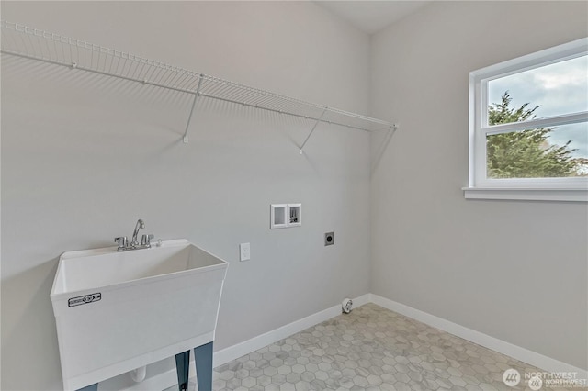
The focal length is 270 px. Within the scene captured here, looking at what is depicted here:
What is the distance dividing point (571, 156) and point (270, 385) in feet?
7.32

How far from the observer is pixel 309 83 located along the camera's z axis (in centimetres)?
215

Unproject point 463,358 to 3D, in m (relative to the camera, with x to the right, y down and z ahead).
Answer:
(1.11, 1.07, 1.76)

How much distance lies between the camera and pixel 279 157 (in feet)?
6.46

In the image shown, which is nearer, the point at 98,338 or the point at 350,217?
the point at 98,338

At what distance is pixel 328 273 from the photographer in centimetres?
230

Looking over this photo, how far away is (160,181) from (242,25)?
1.15 metres

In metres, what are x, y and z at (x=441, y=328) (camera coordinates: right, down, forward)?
(1.17, 1.05, 2.13)

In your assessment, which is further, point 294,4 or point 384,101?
point 384,101

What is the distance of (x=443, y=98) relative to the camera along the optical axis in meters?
2.12

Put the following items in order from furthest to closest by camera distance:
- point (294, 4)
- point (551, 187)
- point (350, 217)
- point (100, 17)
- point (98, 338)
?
point (350, 217) → point (294, 4) → point (551, 187) → point (100, 17) → point (98, 338)

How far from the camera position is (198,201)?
1601 mm

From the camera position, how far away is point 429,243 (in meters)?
2.23

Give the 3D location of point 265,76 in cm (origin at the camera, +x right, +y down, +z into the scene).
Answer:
(-20, -84, 189)

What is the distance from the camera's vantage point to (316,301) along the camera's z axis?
221 centimetres

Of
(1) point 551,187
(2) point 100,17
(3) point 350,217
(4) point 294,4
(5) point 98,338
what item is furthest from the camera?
(3) point 350,217

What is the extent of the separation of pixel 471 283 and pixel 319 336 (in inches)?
47.1

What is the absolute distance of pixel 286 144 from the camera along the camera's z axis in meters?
2.00

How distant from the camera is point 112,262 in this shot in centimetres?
126

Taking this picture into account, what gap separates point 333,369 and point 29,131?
6.52 ft

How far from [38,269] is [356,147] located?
7.51ft

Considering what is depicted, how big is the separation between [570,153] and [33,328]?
2.97 m

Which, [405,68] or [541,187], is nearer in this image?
[541,187]
